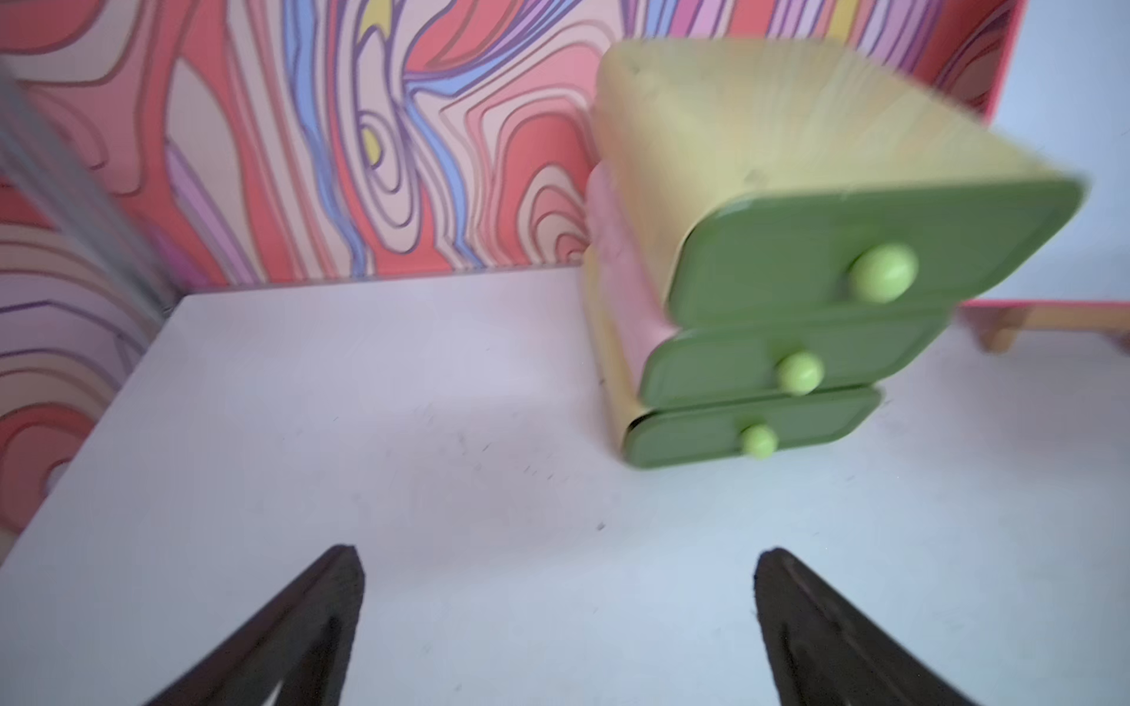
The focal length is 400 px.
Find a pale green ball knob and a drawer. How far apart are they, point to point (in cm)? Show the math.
Pale green ball knob: pixel (884, 270), depth ~ 18.3 cm
Drawer: pixel (700, 432), depth ~ 29.0 cm
Offset across the image ~ 10.4 cm
Depth offset = 29.0 - 18.3 = 10.7 cm
Straight-line distance = sqrt(offset across the image**2 + depth offset**2) = sqrt(10.4**2 + 10.7**2) = 14.9 cm
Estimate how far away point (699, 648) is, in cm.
24.5
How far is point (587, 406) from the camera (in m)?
0.35
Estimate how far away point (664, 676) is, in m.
0.24
